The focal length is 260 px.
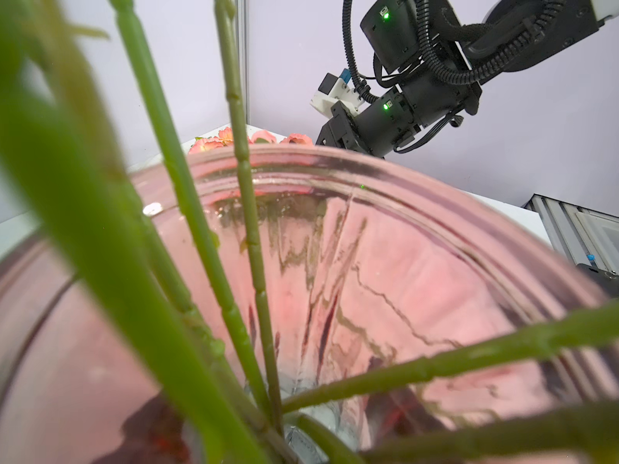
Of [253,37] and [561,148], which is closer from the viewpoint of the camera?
[561,148]

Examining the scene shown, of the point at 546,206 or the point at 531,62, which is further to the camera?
the point at 546,206

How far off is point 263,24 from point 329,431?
2.406 ft

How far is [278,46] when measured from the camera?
60.7 centimetres

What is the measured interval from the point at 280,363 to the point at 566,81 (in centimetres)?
64.3

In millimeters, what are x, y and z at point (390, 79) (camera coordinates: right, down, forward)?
(90, -160, 297)

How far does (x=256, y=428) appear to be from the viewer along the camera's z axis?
82mm

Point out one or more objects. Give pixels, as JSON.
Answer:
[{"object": "vase", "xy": [404, 261]}]

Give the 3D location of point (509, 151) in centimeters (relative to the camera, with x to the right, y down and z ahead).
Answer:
(40.3, -15.3, 55.8)

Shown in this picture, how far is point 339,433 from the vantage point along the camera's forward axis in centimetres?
20.6

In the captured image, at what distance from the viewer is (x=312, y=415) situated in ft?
0.223

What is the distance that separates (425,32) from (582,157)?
486 mm

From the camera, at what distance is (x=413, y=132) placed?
30.5 cm

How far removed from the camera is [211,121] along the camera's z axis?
24.49 inches

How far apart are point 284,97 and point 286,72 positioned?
0.052m

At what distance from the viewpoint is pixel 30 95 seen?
0.048m

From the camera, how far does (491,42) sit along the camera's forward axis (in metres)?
0.242

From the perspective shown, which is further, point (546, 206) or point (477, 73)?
point (546, 206)
